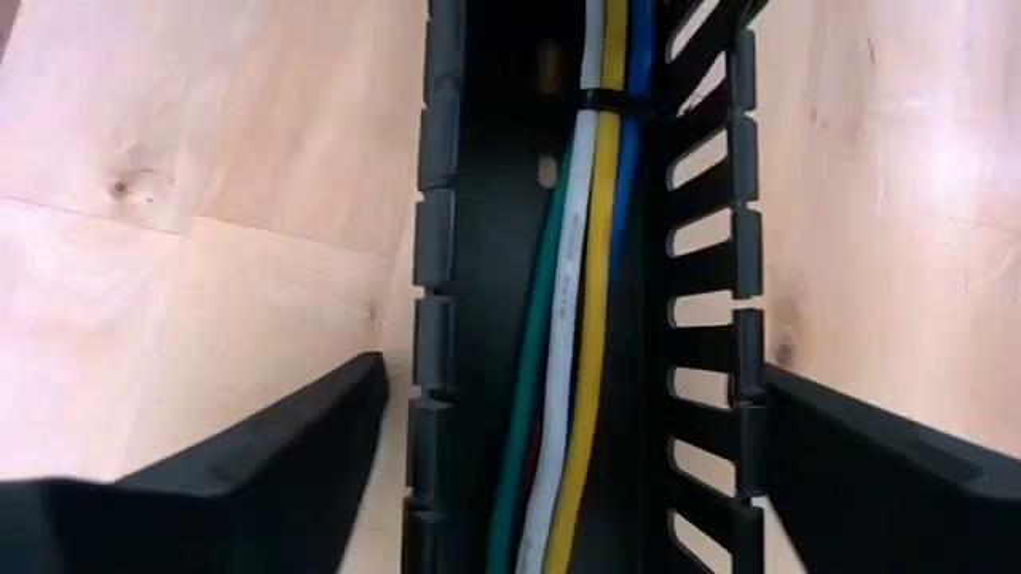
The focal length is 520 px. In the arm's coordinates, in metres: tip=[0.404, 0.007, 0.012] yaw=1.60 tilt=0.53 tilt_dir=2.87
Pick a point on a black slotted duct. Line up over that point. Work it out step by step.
Black slotted duct: pixel (638, 353)
Spot straight below the gripper: (562, 383)
Offset right in the picture ≈ 0.017 m
Offset up in the picture ≈ 0.007 m
Picture right, in the arm's axes = (cos(yaw), sin(yaw)) = (cos(1.60), sin(1.60)) = (-0.029, 1.000)
Picture up, in the arm's axes = (-sin(yaw), cos(yaw)) = (-1.000, -0.029)
Move = offset right × picture right + offset up × picture up = 0.017 × (-0.029, 1.000) + 0.007 × (-1.000, -0.029) = (-0.007, 0.017) m
Target = tip + move = (0.404, 0.007) + (-0.007, 0.017) = (0.397, 0.024) m
Length of the move = √((-0.007)² + 0.017²) = 0.018 m
Lined up to begin with (within 0.02 m)? 0.018 < 0.02, so yes
